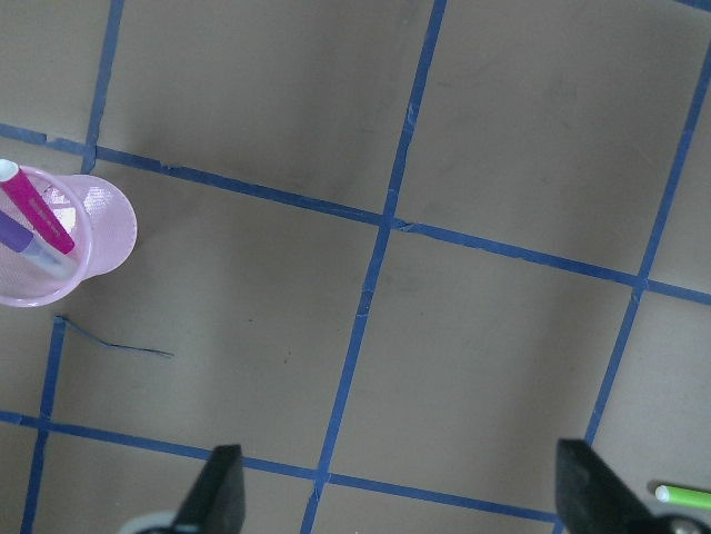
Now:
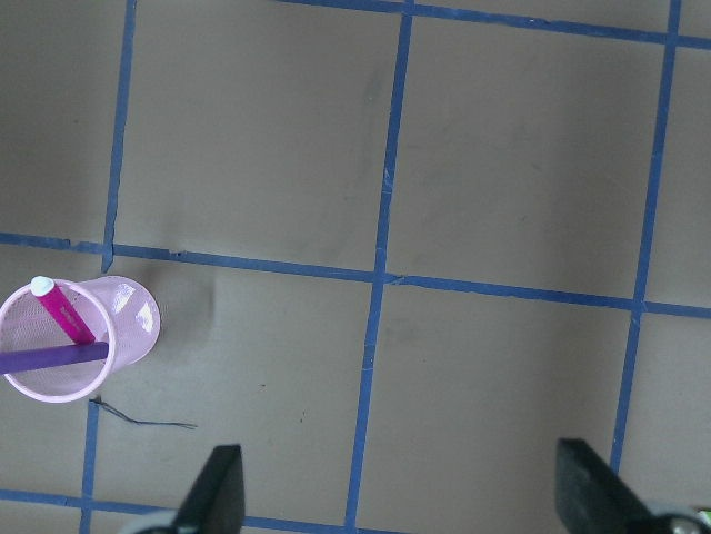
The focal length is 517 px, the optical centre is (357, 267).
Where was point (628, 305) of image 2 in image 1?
[631, 281]
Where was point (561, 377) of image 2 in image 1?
[554, 345]
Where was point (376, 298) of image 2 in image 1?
[380, 243]
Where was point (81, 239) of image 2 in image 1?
[60, 136]
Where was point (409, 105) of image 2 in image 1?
[445, 36]
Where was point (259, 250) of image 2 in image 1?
[261, 175]
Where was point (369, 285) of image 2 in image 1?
[375, 228]
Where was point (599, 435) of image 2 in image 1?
[581, 406]
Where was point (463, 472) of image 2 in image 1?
[444, 428]
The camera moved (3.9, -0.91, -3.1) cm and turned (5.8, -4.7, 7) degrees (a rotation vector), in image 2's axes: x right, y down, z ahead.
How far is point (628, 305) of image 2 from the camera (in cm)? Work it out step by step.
Match in image 1: (631, 281)
Lens distortion: small
Corrected for the turn = (631, 281) rotated by (-5.8, 4.7, -7) degrees = (692, 297)
Shift in x = 692 − 628 = 64 px
Pixels from centre = 692 − 357 = 335 px
Depth = (focal length × move right − pixels from centre × move ahead) / shift = (517 × 3.9 − 335 × (-3.1)) / 64 = (2016.3 − (-1038.5)) / 64 = 3054.8 / 64 = 47.7 cm
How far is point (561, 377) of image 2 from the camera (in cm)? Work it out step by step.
Match in image 1: (554, 345)
Lens distortion: small
Corrected for the turn = (554, 345) rotated by (-5.8, 4.7, -7) degrees = (620, 374)
Shift in x = 620 − 561 = 59 px
Pixels from centre = 620 − 357 = 263 px
Depth = (focal length × move right − pixels from centre × move ahead) / shift = (517 × 3.9 − 263 × (-3.1)) / 59 = (2016.3 − (-815.3)) / 59 = 2831.6 / 59 = 48.0 cm
